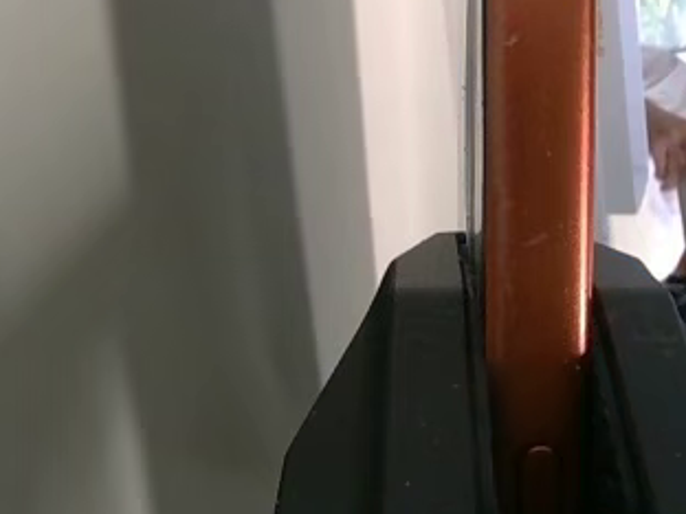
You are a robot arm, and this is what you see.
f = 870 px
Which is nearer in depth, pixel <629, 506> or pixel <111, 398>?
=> pixel <629, 506>
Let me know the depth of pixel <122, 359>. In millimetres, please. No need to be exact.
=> approx. 95 mm
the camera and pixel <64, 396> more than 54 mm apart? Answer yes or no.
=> yes
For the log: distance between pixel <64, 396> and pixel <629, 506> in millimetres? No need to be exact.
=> approx. 55 mm
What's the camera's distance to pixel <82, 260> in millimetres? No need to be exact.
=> approx. 90 mm
